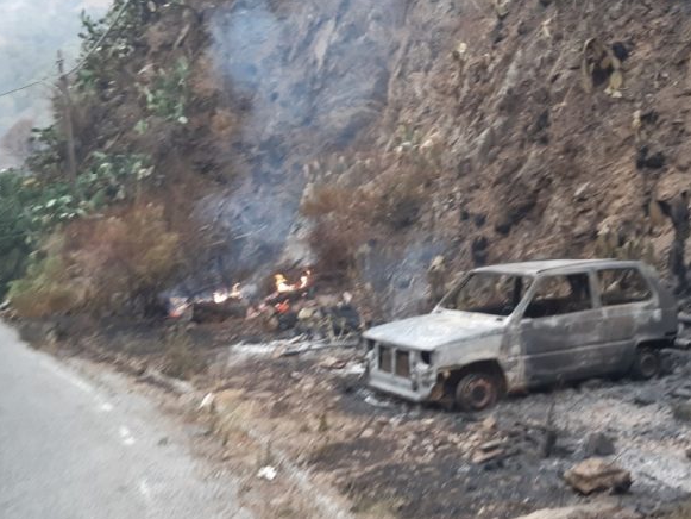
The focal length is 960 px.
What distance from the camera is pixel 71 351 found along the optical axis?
710 inches

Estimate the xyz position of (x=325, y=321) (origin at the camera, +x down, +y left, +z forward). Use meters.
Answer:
(1.02, 0.33, 15.73)

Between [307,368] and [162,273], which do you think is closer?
[307,368]

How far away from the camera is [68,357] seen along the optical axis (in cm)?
1732

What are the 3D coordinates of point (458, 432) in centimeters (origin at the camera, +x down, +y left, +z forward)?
(154, -100, 845)

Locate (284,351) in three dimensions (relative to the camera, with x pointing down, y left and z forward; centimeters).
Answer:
(136, 89, 1423)

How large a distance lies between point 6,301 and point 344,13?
12.7 metres

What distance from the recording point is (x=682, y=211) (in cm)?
1305

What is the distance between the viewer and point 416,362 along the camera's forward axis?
359 inches

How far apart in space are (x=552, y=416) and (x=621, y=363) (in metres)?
1.89

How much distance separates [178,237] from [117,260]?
1544 mm

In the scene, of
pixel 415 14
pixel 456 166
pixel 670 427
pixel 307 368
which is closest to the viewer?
pixel 670 427

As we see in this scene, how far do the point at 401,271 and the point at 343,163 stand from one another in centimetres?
653

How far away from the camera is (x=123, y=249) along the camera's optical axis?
19310mm

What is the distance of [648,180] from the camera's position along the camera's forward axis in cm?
1402

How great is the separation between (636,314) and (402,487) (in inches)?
162

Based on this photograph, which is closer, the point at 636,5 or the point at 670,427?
the point at 670,427

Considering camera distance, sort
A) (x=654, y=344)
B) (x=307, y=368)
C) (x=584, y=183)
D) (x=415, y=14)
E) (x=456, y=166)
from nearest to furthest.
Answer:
(x=654, y=344)
(x=307, y=368)
(x=584, y=183)
(x=456, y=166)
(x=415, y=14)

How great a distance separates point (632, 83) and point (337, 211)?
5.67 meters

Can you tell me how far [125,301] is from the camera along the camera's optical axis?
65.5 ft

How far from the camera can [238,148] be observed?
92.3 ft

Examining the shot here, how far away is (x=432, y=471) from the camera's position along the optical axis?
7.34 meters

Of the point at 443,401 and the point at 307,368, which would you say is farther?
the point at 307,368
